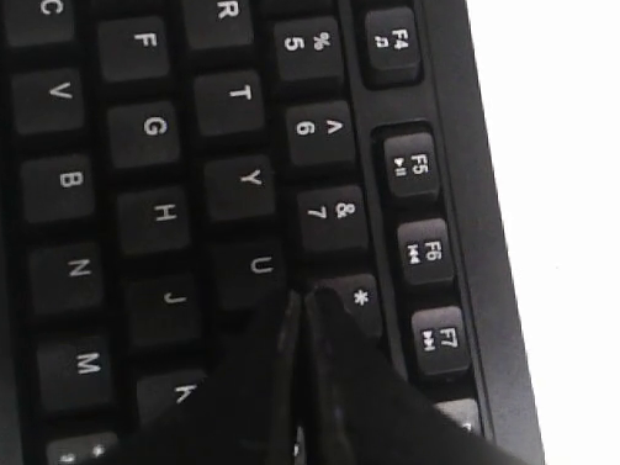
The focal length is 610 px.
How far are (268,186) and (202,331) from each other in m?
0.033

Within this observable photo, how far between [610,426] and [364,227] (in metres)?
0.083

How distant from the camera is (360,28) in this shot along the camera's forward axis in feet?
0.431

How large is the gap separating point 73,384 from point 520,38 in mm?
133

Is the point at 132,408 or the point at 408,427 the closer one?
the point at 408,427

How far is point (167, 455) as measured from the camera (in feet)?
0.206

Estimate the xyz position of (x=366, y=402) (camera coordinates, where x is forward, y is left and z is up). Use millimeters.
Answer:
(76, -7, -21)

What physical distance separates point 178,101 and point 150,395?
6.1 cm

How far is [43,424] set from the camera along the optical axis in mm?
123

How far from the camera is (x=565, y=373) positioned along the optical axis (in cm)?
15.5

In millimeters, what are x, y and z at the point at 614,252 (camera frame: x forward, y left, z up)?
(158, -77, -5)

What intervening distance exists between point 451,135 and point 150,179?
0.217 ft

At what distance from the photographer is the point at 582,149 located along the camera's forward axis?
0.516 ft

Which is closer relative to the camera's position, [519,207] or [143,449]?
[143,449]

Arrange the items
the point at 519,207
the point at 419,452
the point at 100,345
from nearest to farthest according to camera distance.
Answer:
the point at 419,452
the point at 100,345
the point at 519,207

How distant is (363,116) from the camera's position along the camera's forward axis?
13.2 centimetres

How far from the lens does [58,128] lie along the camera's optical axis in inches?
4.92

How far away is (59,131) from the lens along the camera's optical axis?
0.410 ft

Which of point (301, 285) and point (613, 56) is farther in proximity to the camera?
point (613, 56)

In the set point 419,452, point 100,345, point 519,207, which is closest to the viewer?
point 419,452

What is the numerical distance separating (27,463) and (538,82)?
0.146m

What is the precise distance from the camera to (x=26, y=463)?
12.2cm

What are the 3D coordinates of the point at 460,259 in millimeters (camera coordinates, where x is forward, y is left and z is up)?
(133, -32, -6)
